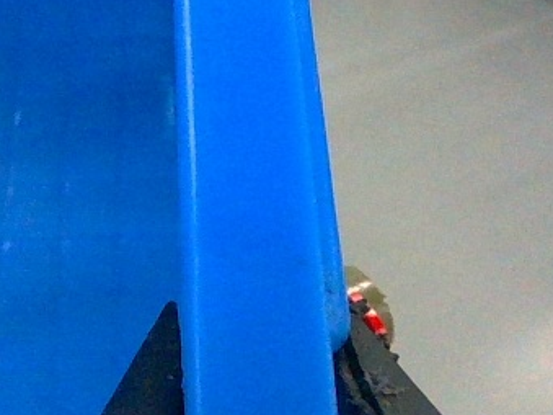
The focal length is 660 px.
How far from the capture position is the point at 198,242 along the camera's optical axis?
0.070m

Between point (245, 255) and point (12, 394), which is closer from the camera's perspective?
point (245, 255)

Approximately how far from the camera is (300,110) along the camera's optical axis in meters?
0.075

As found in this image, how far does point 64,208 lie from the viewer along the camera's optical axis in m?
0.231

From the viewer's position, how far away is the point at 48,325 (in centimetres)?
21.7

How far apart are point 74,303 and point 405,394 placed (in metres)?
0.166

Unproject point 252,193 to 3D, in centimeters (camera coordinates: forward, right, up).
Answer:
(7.2, -0.3, 0.2)

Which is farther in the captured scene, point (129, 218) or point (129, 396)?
point (129, 218)

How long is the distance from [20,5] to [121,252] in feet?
0.370

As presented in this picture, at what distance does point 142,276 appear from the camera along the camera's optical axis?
225mm

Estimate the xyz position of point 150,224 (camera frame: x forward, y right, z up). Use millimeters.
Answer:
(230, -45, -6)

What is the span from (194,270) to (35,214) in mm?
178

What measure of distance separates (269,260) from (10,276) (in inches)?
6.97

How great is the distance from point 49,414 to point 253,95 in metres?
0.171

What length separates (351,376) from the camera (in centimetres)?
8.0

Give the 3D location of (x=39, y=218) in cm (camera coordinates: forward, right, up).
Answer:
(22.9, -8.6, -0.4)

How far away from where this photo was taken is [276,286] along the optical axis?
7.0 centimetres

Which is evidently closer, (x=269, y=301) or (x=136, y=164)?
(x=269, y=301)

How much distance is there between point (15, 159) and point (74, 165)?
0.075ft

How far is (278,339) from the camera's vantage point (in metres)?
0.069

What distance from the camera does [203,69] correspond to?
7.6 centimetres
